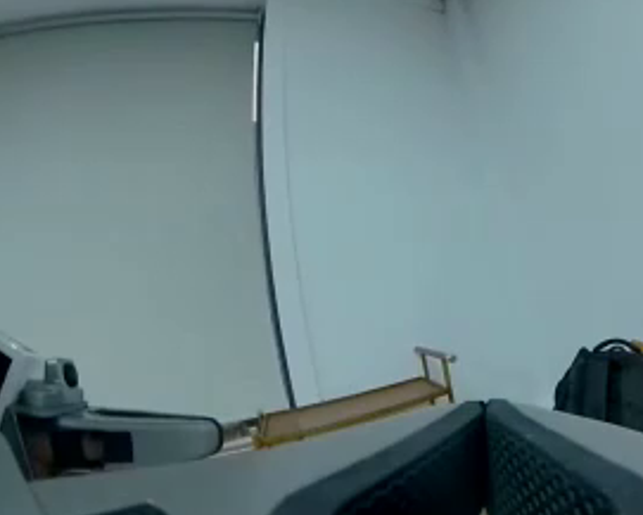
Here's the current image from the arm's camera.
depth of the spot at pixel (157, 210) = 1.47 metres
d(the spot at pixel (157, 210), the spot at pixel (506, 77)) = 1.48 metres
distance from the spot at pixel (252, 186) to the spot at pixel (399, 134) = 0.63 metres
distance from camera to the spot at pixel (399, 134) = 1.43 metres
estimated depth of the spot at pixel (259, 155) = 1.51 metres
the spot at pixel (252, 186) distance from viewpoint = 1.51 metres
the spot at pixel (409, 278) camera depth = 1.39 metres
